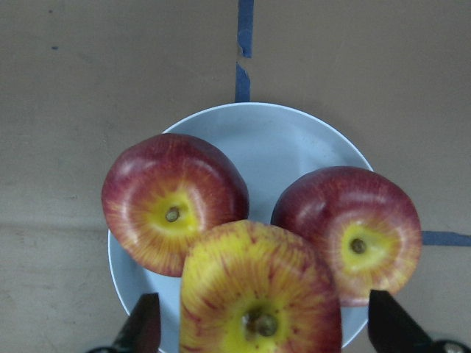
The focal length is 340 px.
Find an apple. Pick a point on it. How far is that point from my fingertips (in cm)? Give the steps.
Where the fingertips would meet: pixel (262, 300), depth: about 16.0 cm
Apple: pixel (172, 187), depth: about 16.8 cm
Forward = object depth - fingertip depth = 16.8 - 16.0 = 0.8 cm
Right of the fingertips: about -4.4 cm
Down from the fingertips: about -5.3 cm
Straight-line distance = sqrt(forward^2 + right^2 + down^2) = sqrt(0.8^2 + (-4.4)^2 + (-5.3)^2) = 6.9 cm
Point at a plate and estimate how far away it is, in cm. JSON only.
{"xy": [275, 143], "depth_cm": 23.1}
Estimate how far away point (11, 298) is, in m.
0.246
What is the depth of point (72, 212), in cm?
24.1
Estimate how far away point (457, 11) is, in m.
0.231
